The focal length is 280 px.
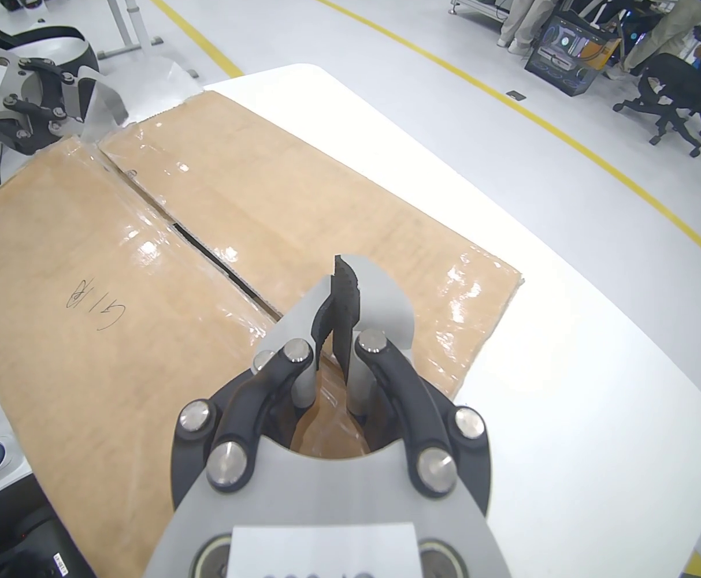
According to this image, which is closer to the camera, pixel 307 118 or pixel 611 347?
pixel 611 347

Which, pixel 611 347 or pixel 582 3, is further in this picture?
pixel 582 3

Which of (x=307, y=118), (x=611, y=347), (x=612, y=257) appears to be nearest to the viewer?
(x=611, y=347)

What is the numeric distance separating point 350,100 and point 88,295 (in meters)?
0.58

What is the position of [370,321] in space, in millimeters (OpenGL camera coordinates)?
(6, -12, -98)

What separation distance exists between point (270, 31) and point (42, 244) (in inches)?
111.09

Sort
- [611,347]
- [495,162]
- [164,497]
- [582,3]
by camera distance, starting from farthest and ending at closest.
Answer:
[582,3] → [495,162] → [611,347] → [164,497]

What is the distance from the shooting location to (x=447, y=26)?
240.8 cm

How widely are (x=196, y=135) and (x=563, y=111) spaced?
259.8 centimetres

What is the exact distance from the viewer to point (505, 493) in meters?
0.26

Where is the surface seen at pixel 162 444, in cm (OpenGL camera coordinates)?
(-8.2, -6.7, -11.4)

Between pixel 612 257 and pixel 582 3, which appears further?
pixel 582 3

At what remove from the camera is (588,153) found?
5.430ft

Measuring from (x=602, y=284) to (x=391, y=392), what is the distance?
1561 mm

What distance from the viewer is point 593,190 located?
4.899 feet

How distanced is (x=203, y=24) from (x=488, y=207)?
9.733ft

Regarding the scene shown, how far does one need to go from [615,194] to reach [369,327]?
6.940 feet

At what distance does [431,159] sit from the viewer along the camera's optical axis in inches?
18.94

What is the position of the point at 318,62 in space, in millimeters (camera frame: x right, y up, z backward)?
(-233, 1623, -1858)

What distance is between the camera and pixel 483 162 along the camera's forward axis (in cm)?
149.8

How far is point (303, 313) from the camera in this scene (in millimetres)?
104

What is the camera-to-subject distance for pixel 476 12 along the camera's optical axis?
2669mm

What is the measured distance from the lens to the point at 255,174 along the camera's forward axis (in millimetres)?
195
